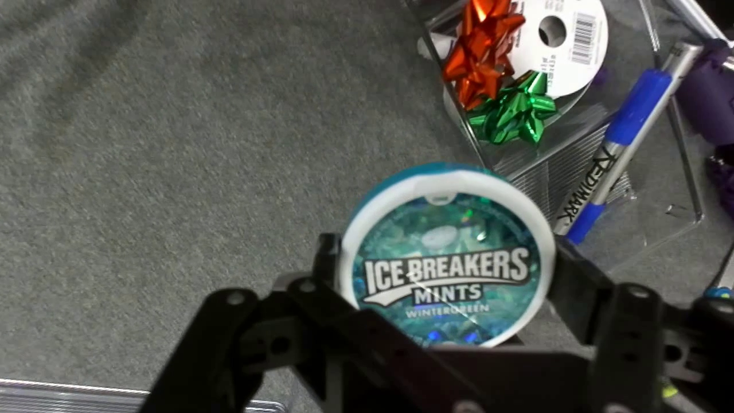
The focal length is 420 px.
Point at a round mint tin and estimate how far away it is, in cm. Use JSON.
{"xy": [447, 229], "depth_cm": 14.7}
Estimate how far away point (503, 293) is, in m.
0.15
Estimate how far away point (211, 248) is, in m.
0.31
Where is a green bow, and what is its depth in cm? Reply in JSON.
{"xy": [519, 109], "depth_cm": 26.3}
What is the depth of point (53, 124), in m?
0.27
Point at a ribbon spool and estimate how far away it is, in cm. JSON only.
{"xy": [579, 51], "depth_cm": 27.6}
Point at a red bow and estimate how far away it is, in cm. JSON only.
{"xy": [481, 54], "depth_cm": 24.0}
